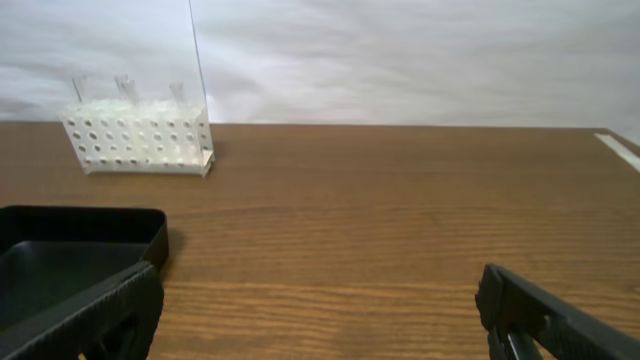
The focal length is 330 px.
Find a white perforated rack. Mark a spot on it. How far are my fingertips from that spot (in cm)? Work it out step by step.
Where the fingertips would meet: at (321, 280), depth ≈ 9.8 cm
White perforated rack: at (145, 136), depth ≈ 43.8 cm
Forward = object depth − fingertip depth = 43.8 − 9.8 = 34.0 cm
Right of the fingertips ≈ -23.6 cm
Down from the fingertips ≈ -9.2 cm
Straight-line distance = √(forward² + right² + down²) = √(34.0² + (-23.6)² + (-9.2)²) = 42.4 cm
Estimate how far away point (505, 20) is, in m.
0.53
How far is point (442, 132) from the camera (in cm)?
60.6
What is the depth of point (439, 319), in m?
0.28
